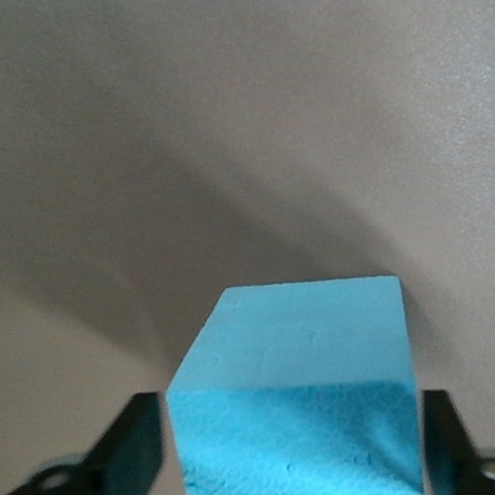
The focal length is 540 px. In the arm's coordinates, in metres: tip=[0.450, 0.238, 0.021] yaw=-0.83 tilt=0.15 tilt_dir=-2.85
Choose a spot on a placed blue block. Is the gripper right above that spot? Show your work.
Placed blue block: pixel (291, 395)
Spot straight below the gripper: (291, 406)
Offset right in the image ≈ 0.006 m
Offset up in the image ≈ 0.029 m
Image right, in the arm's axes = (cos(yaw), sin(yaw)) = (cos(-0.83), sin(-0.83)) = (0.675, -0.738)
Image up, in the arm's axes = (-sin(yaw), cos(yaw)) = (0.738, 0.675)
Move = offset right × image right + offset up × image up = 0.006 × (0.675, -0.738) + 0.029 × (0.738, 0.675) = (0.025, 0.015) m
New position = tip + move = (0.450, 0.238) + (0.025, 0.015) = (0.475, 0.253) m
Length of the move = √(0.025² + 0.015²) = 0.029 m
Lined up (within 0.02 m)? 0.029 ≥ 0.02, so no
